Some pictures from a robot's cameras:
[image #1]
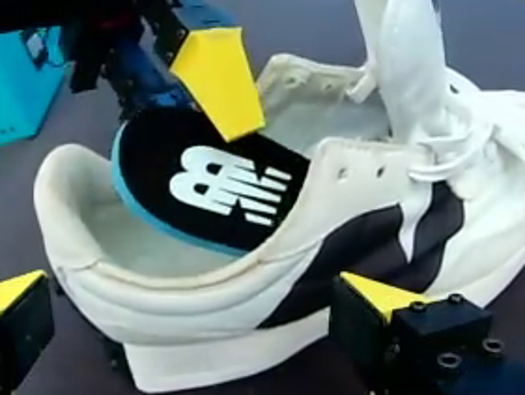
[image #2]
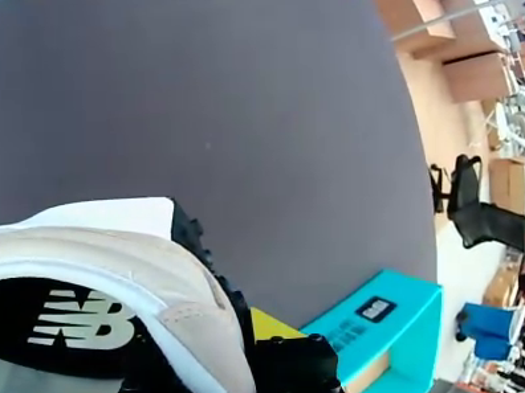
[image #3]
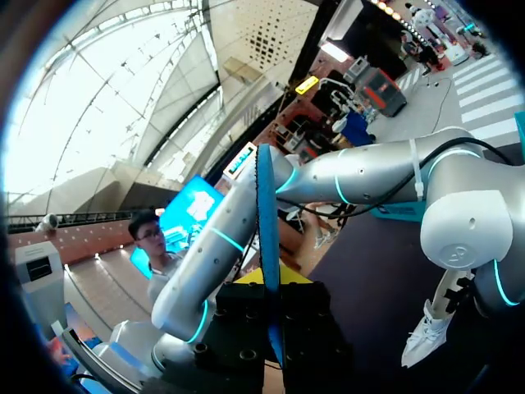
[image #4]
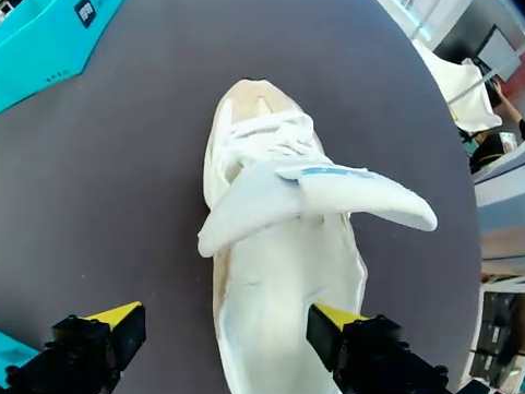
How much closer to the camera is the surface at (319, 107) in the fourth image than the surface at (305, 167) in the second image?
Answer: 6 inches.
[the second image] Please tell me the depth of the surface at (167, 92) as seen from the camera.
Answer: 12 inches.
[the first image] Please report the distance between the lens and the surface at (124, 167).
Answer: 5 inches.
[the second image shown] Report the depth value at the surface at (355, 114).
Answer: 18 inches.
